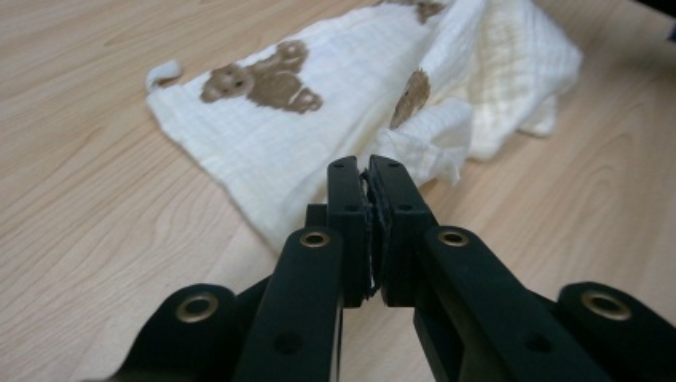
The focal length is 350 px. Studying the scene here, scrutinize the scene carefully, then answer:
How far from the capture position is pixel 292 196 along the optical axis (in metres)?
0.184

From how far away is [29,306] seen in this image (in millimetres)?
146

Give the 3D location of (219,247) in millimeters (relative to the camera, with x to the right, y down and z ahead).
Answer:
(-57, 27, 166)

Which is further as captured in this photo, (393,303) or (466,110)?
(466,110)

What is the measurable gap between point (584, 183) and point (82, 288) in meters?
0.271

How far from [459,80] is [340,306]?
18.2cm

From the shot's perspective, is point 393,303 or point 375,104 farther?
point 375,104

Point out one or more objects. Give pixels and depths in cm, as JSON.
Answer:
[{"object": "cloth", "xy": [263, 120], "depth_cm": 20.9}]

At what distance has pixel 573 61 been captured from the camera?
20.9 centimetres

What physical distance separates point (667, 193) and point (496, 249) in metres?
0.125

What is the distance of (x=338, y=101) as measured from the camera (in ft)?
0.731

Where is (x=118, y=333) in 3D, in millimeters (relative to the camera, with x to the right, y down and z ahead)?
(-92, 59, 143)

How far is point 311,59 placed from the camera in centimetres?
24.1

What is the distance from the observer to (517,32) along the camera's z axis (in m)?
0.202

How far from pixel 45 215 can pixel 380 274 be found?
0.560 ft

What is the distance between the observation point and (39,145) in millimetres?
186

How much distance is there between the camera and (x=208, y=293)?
0.210 feet
